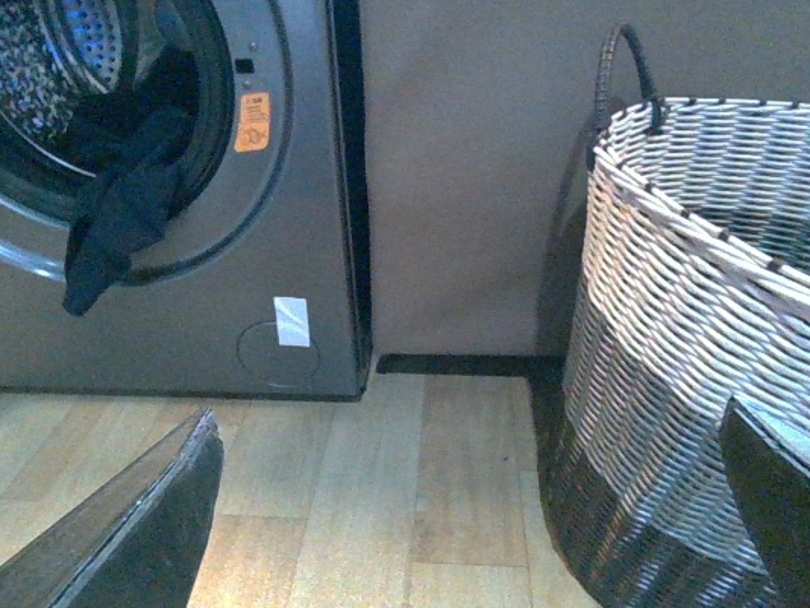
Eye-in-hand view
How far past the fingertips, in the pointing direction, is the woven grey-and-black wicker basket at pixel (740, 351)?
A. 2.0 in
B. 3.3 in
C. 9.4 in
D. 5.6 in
C

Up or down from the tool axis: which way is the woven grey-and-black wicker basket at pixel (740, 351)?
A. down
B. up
A

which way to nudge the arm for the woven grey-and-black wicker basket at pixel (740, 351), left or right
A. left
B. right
B

